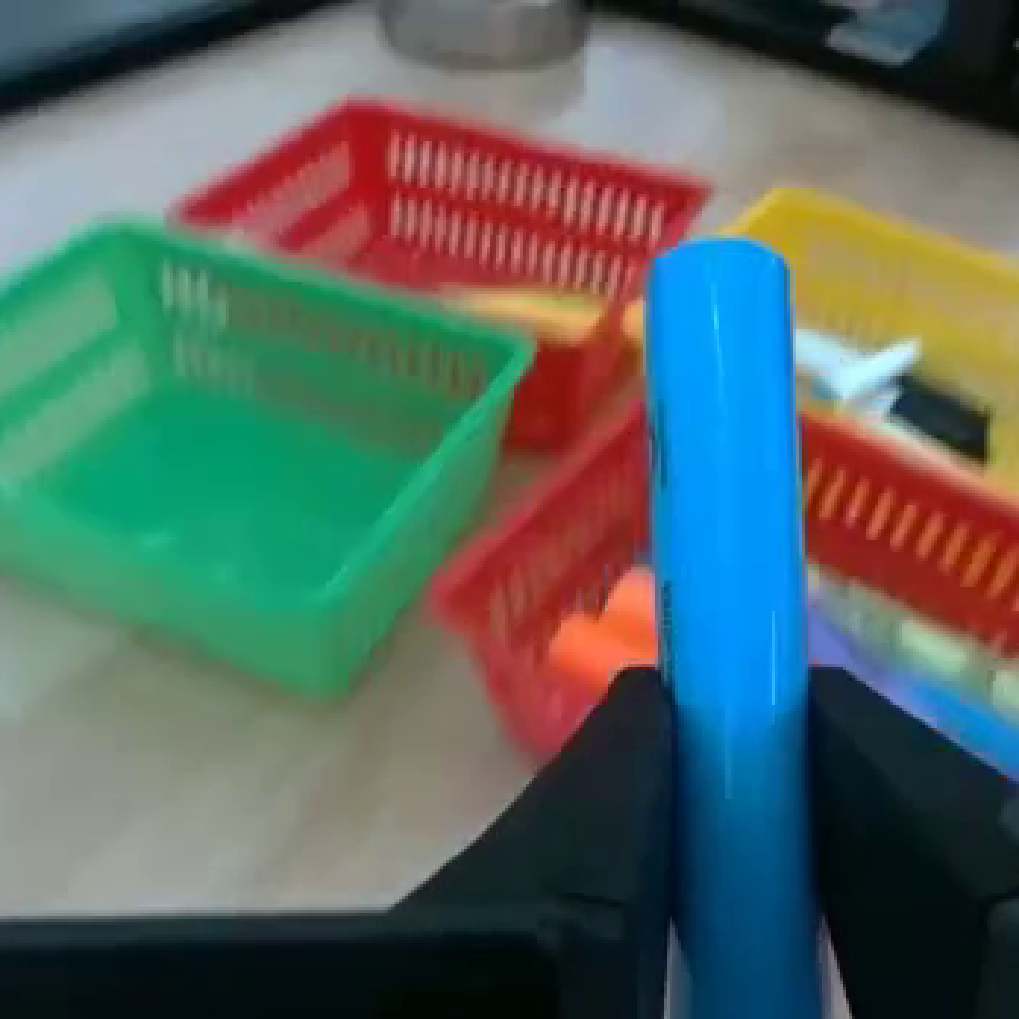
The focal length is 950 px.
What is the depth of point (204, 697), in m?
0.231
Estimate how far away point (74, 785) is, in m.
0.213
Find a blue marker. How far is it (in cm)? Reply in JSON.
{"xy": [729, 559], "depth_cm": 8.9}
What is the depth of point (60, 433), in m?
0.285
